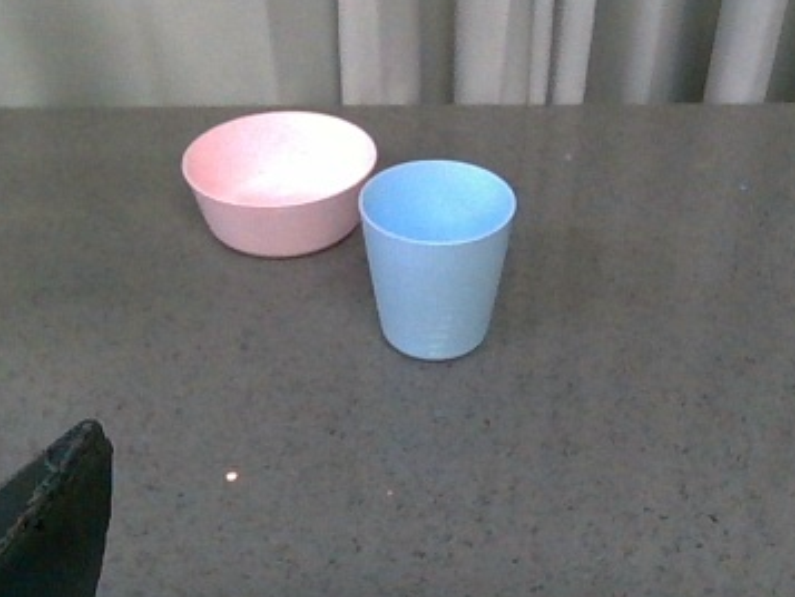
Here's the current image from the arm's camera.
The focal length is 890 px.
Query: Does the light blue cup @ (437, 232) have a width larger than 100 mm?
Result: No.
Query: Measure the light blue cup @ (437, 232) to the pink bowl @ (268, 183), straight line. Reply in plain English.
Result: distance from the light blue cup @ (437, 232) to the pink bowl @ (268, 183) is roughly 166 mm
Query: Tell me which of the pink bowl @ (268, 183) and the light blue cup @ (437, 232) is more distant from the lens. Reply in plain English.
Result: Between the pink bowl @ (268, 183) and the light blue cup @ (437, 232), the more distant from the lens is the pink bowl.
